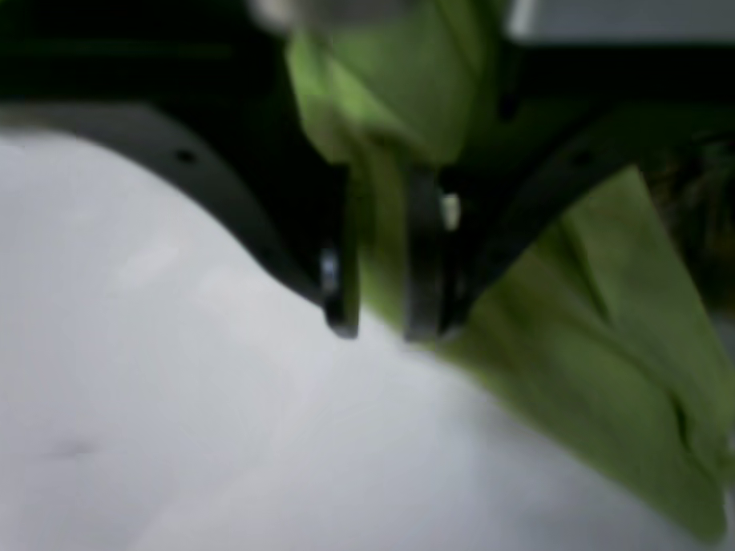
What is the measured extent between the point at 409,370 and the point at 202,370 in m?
0.091

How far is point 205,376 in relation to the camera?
0.150m

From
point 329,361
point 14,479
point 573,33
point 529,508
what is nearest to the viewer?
point 573,33

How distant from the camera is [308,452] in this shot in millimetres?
170

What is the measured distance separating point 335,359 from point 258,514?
6.2 centimetres

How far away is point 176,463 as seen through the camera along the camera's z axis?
5.73 inches

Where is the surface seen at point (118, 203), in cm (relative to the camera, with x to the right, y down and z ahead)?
(-7.7, -2.2, 13.7)

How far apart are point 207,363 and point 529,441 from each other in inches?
7.16

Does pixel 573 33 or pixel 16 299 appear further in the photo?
pixel 16 299

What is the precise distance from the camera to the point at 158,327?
142 mm

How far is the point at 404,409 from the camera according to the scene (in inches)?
7.70

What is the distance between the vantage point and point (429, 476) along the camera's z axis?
0.204 metres

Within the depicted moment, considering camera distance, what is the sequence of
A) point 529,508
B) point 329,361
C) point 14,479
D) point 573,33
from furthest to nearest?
point 529,508, point 329,361, point 14,479, point 573,33

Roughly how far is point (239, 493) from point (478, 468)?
0.410ft

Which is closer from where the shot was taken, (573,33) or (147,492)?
(573,33)

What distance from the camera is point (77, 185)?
131 mm

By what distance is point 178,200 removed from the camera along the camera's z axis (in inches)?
5.72

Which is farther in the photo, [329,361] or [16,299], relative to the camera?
[329,361]

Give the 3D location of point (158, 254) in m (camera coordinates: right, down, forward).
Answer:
(-0.068, -0.007, 0.142)

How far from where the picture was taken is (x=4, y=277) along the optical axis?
12.3 cm

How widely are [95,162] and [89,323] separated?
0.048m

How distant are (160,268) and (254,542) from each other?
0.105m

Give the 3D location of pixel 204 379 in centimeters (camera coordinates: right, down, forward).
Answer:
(-5.6, 3.6, 15.0)
